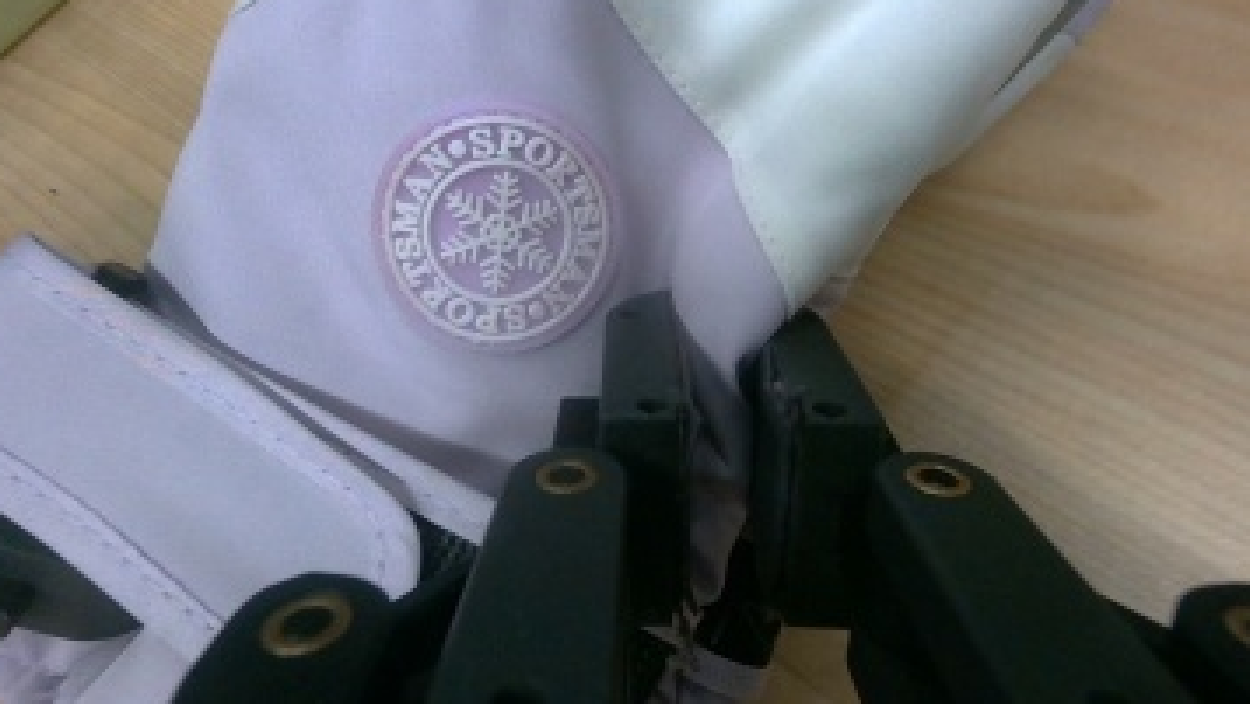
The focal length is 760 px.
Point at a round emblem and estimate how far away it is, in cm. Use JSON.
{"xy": [491, 218], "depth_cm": 9.3}
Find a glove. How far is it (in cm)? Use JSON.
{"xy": [558, 106], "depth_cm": 9.1}
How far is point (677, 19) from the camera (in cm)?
9.1
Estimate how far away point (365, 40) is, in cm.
9.2
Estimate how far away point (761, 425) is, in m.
0.089
